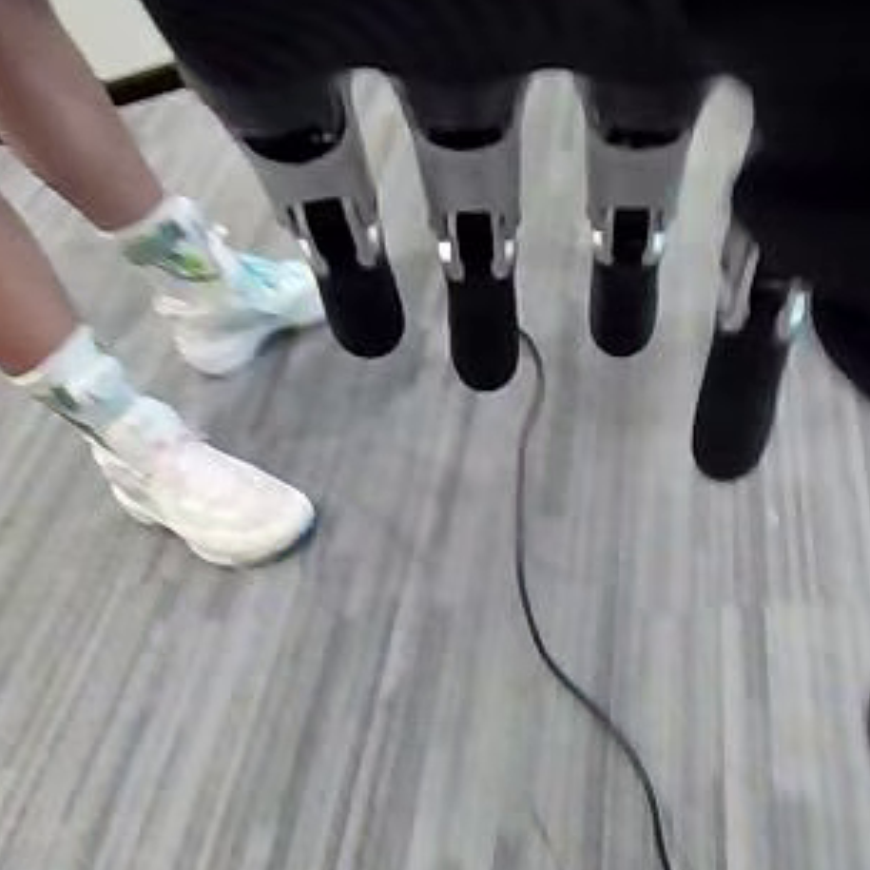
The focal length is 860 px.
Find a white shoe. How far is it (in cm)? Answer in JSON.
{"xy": [235, 514], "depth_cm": 85.9}
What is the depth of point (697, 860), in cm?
60.6
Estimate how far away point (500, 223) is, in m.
0.14
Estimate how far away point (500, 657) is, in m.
0.74
